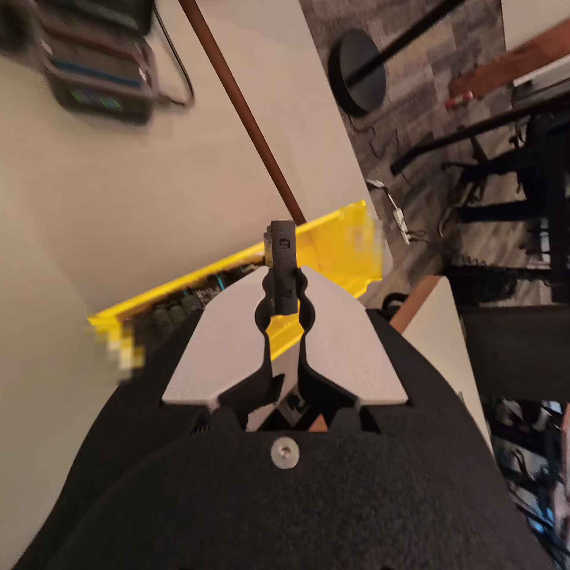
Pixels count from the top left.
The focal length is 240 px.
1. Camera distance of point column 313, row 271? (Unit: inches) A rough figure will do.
approximately 5 in
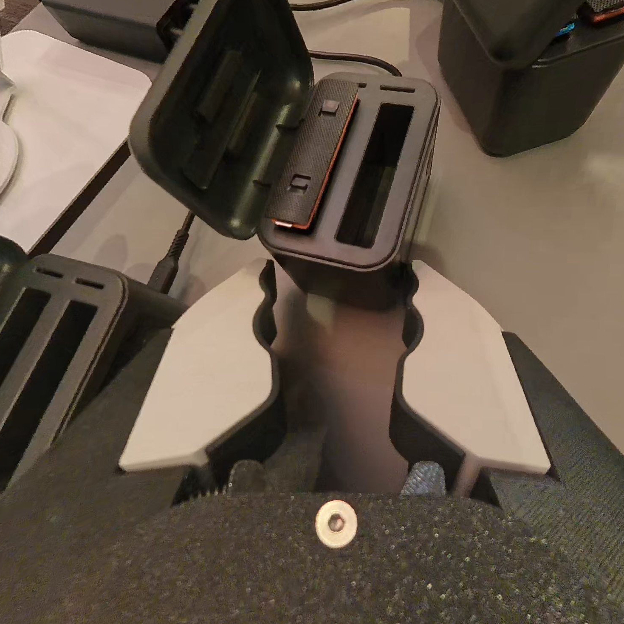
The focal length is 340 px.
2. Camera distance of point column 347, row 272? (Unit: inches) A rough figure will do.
approximately 4 in
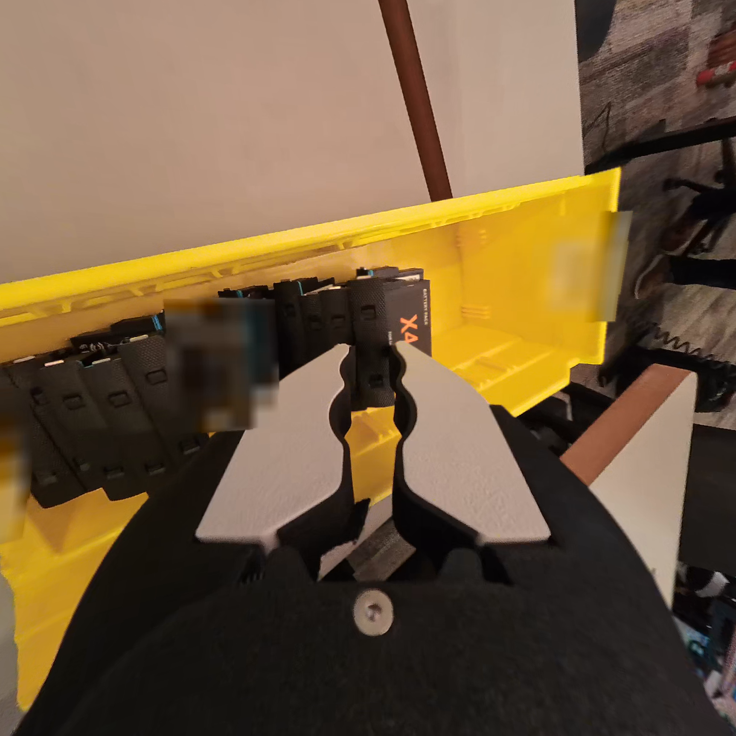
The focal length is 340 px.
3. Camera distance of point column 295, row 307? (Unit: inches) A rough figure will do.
approximately 6 in
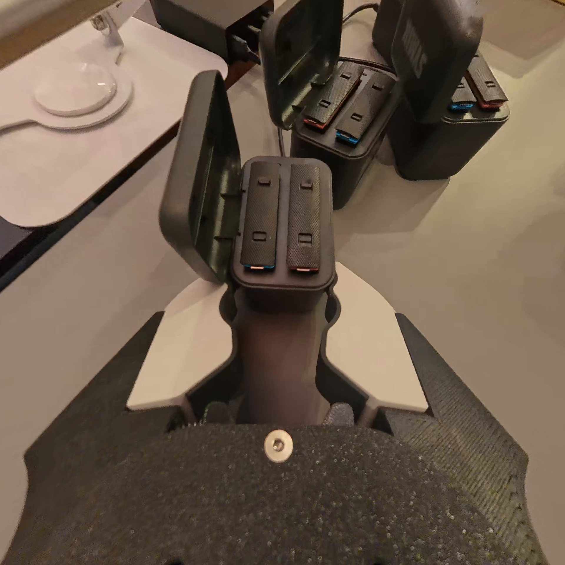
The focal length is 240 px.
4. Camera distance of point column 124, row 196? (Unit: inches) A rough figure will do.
approximately 7 in
